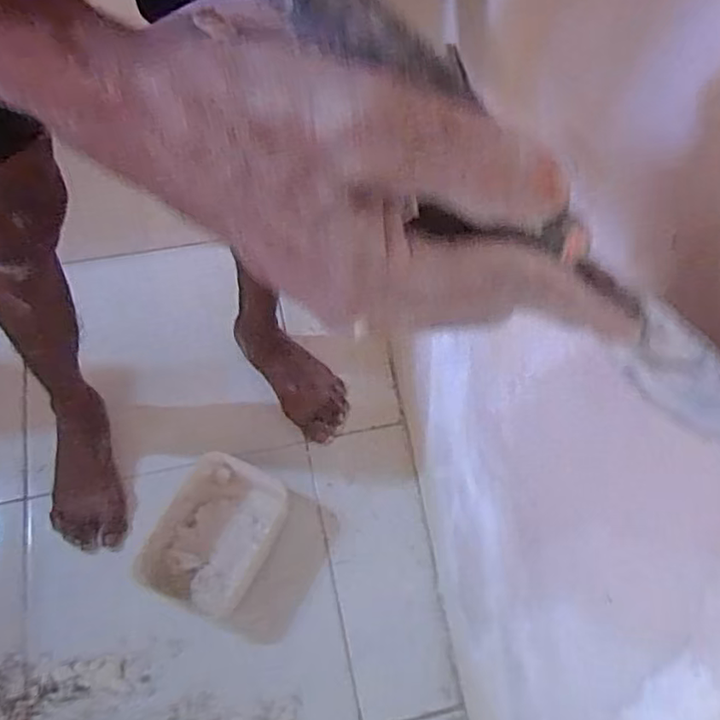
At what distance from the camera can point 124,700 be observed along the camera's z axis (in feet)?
2.67

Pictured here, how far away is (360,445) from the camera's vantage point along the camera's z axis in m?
0.98

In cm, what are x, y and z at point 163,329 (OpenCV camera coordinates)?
(-30.3, -4.6, 101.2)

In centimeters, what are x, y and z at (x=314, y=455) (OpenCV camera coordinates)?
(-6.8, 14.4, 96.6)

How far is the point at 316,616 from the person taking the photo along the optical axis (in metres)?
0.86

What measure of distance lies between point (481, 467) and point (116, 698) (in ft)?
1.94

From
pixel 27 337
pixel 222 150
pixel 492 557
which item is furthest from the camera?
pixel 27 337

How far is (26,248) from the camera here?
601mm

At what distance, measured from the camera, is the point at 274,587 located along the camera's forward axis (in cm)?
85.2

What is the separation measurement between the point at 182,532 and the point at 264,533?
4.25 inches

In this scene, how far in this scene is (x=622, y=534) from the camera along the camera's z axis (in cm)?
30.0

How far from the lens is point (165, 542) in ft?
2.82

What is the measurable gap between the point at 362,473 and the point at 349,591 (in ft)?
0.57

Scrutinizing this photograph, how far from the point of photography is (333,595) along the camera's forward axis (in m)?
0.87

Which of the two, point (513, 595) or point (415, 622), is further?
point (415, 622)

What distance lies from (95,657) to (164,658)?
0.279 feet

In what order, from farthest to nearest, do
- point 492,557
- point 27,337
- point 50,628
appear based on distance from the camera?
point 50,628 > point 27,337 > point 492,557

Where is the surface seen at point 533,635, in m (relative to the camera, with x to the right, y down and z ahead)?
(0.130, 0.206, 0.467)

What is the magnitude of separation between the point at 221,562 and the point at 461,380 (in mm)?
472

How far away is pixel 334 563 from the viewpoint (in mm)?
889

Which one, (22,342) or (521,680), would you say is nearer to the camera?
(521,680)

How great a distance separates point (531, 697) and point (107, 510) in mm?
636

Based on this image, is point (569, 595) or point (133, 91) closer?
point (133, 91)
